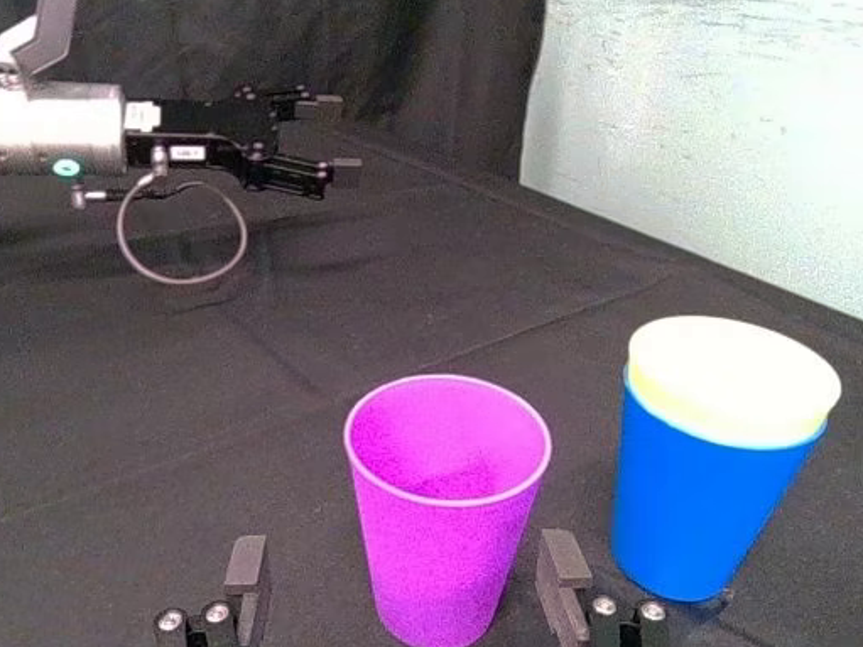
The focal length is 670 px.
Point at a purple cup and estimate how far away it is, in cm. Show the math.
Location: (446, 448)
Edges: (383, 624), (469, 378)
Span in the image = sqrt((469 - 383)^2 + (624 - 378)^2) = 261 px
Real span: about 9.3 cm
Distance = focal length * real span / span in the image = 670 * 9.3 / 261 = 23.9 cm
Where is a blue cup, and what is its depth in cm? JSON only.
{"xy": [694, 499], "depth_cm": 21.7}
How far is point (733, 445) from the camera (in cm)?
20.0
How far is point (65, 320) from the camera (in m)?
0.437
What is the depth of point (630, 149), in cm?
86.4
